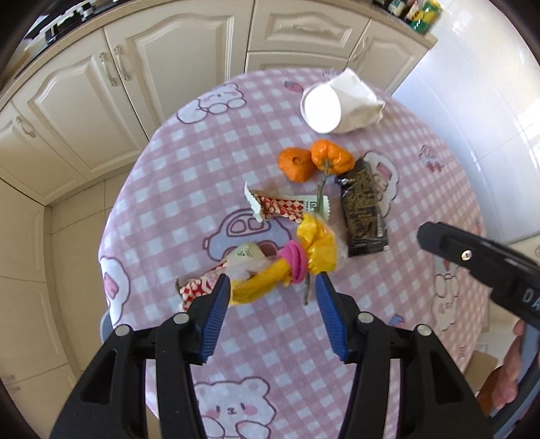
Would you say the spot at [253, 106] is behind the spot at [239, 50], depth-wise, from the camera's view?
No
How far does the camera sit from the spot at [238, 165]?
17.9 centimeters
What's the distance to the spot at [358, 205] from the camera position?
17.8 centimeters
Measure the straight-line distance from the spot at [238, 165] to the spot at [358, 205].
11.5 centimeters
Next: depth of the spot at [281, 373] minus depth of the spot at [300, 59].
-41.7 centimeters
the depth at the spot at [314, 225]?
13.8 centimeters
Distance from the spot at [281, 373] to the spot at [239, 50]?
75.0 centimeters
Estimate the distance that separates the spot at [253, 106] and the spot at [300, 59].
59.6 centimeters
